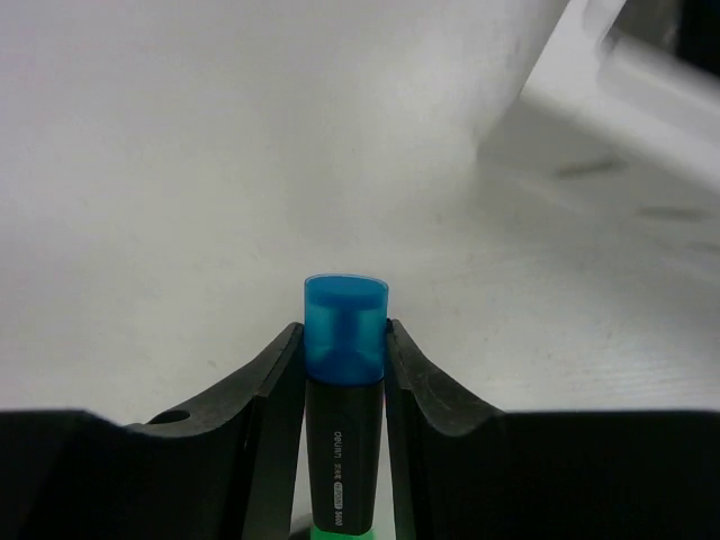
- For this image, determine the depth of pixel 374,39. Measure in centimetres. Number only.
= 22.8
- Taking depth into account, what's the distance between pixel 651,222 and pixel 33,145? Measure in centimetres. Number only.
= 36.0
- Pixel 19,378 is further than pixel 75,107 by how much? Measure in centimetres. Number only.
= 4.5
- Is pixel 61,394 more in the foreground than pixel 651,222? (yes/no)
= no
